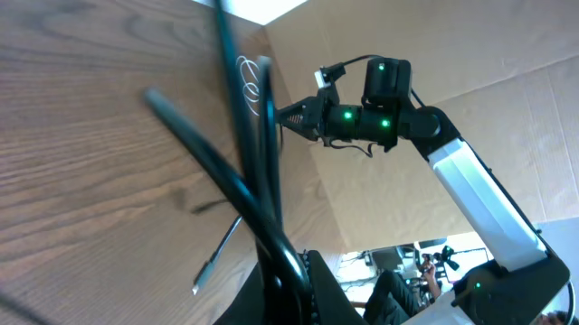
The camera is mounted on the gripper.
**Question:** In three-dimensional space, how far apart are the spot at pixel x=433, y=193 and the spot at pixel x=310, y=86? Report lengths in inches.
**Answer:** About 19.7 in.

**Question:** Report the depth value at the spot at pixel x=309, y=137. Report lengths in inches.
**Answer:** About 19.3 in.

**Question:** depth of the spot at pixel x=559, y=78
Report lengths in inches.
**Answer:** About 27.8 in.

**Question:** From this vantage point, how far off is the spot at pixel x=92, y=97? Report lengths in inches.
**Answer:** About 14.4 in.

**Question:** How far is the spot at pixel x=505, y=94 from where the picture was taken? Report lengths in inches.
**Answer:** About 29.6 in.

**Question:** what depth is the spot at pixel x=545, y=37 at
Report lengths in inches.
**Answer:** About 27.3 in.

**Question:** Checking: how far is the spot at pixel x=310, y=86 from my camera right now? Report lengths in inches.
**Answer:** About 36.6 in.

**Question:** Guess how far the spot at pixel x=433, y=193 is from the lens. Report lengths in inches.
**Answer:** About 34.9 in.

